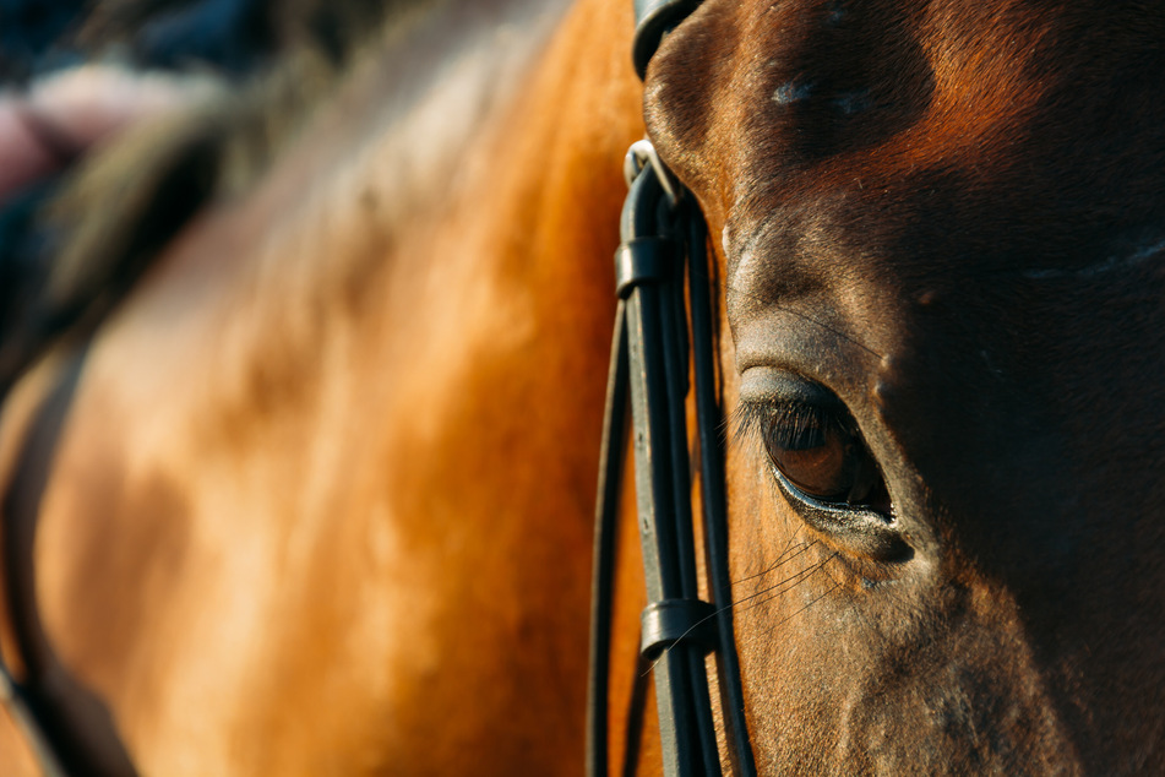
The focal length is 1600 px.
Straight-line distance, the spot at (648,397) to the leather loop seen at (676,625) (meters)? Estimated: 0.069 m.
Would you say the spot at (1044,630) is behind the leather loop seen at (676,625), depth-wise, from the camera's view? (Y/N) N
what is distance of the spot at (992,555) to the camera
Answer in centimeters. That's 37.0 cm.
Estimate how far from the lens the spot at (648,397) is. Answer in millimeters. Looks like 482 mm.
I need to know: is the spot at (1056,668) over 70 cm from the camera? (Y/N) N
